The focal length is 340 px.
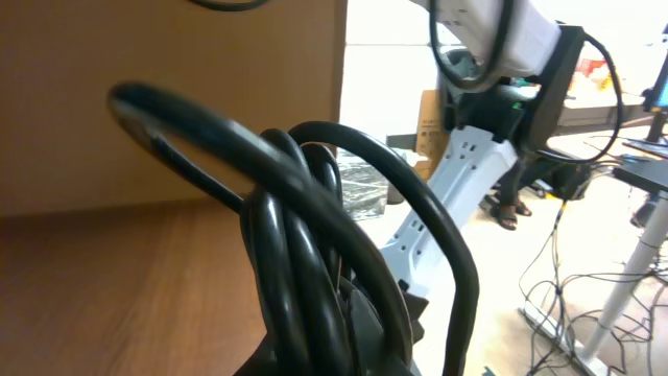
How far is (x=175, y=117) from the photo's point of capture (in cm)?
6.7

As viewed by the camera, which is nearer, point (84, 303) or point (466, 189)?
point (466, 189)

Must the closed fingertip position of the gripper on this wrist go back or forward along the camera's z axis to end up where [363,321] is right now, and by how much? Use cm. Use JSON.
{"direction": "back", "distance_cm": 1.9}

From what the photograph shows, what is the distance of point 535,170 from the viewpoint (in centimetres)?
250.8

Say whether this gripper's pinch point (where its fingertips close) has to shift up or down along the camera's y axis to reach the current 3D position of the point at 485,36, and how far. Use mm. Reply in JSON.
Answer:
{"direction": "up", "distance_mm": 166}

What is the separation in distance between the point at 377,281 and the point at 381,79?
257.2cm

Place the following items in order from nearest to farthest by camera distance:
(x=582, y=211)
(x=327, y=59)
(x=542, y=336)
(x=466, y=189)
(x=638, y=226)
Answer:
(x=466, y=189) < (x=327, y=59) < (x=542, y=336) < (x=638, y=226) < (x=582, y=211)

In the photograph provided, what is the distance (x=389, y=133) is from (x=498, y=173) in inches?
94.27

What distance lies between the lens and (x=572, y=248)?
6.966ft

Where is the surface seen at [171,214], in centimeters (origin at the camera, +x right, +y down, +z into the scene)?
(-39.0, 6.2, 80.7)

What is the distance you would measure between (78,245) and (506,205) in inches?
97.81

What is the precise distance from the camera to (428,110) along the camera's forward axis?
2.699m

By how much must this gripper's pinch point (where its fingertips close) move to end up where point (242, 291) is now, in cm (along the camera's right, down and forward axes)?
(-16.0, 14.7, 49.8)

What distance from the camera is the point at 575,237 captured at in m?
2.227

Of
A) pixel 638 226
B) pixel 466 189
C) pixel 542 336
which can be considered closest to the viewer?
pixel 466 189

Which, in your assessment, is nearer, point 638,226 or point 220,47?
point 220,47

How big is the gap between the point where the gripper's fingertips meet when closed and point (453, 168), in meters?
0.322

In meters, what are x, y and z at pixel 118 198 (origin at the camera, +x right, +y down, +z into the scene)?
(-0.534, 0.025, 0.831)

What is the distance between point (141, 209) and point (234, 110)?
33.4 cm

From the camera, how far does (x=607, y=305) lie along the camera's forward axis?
1356 mm

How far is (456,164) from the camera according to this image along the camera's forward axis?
38.2 centimetres

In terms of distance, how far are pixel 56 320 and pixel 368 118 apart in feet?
7.617

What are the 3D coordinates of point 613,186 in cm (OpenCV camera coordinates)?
(239.7, -2.0, 288.6)

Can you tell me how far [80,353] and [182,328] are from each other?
135 mm

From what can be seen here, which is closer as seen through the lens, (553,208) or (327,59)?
(327,59)

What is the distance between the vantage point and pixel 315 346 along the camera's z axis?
6.8 cm

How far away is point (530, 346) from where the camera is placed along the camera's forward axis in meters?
1.555
